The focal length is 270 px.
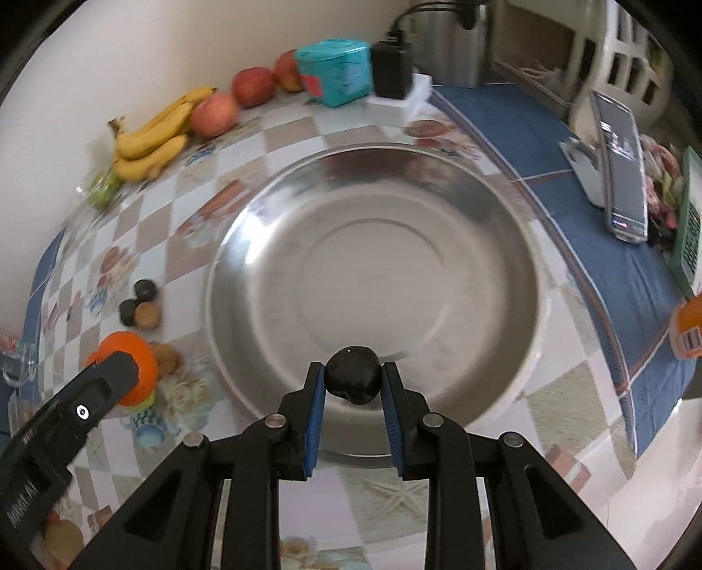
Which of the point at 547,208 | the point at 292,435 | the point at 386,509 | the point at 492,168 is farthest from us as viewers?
the point at 492,168

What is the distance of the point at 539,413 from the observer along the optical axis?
13.8 centimetres

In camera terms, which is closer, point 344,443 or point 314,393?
point 314,393

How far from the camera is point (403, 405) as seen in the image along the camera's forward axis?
0.089m

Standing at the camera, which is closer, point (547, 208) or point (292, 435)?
point (292, 435)

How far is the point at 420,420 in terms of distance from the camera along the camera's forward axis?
7.9cm

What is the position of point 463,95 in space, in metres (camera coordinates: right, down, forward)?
(0.161, -0.293, 0.273)

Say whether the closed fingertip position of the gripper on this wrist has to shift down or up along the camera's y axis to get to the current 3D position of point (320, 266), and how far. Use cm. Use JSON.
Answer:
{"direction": "up", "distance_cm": 6.3}

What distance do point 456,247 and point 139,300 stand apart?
0.287m

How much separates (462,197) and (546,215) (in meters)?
0.091

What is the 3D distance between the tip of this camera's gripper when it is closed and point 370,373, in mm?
18

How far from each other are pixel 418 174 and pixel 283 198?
11.4cm

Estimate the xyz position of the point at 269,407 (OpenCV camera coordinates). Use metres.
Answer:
(-0.048, 0.063, 0.147)

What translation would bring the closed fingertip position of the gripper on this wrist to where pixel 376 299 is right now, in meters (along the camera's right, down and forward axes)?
(0.018, -0.038, 0.057)

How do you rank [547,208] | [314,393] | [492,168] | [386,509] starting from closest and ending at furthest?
[314,393], [386,509], [547,208], [492,168]

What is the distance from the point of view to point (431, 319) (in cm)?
17.5

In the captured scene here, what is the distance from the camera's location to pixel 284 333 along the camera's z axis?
186 mm

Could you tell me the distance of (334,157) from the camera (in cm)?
20.2

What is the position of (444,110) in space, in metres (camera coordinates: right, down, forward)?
(0.119, -0.240, 0.259)

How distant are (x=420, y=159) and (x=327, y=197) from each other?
3.36 inches

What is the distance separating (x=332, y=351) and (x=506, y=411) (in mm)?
125

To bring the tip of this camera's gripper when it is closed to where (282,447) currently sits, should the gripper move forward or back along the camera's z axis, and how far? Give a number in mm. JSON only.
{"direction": "back", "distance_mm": 59}

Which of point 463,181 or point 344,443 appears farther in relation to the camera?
point 463,181

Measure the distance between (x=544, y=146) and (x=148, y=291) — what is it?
46.6cm

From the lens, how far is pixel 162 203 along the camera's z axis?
0.888 feet

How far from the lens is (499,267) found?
171 millimetres

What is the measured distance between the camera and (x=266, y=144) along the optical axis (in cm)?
27.1
